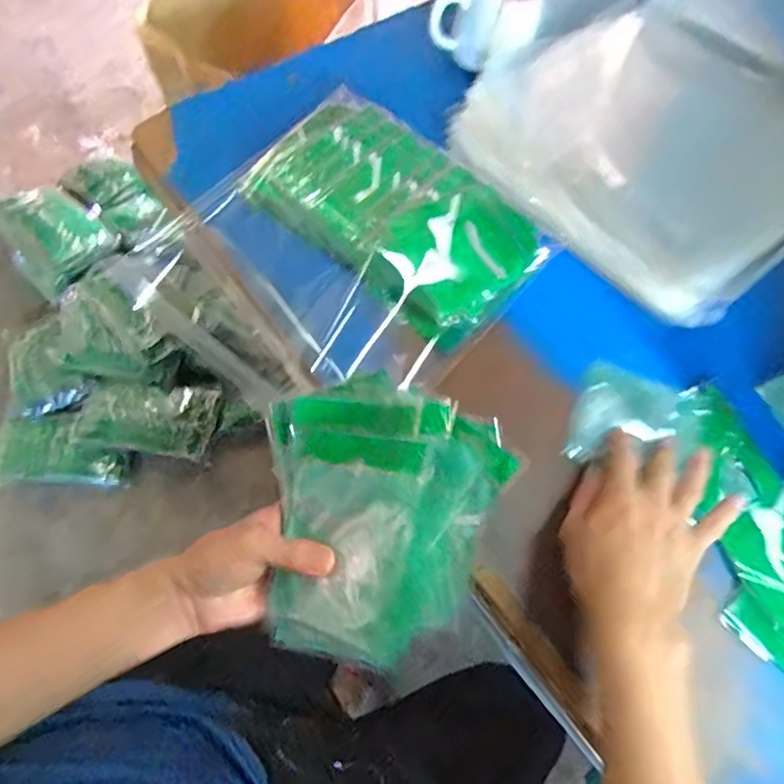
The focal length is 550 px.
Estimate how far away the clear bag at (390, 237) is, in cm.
50.3
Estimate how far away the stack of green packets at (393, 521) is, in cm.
37.7
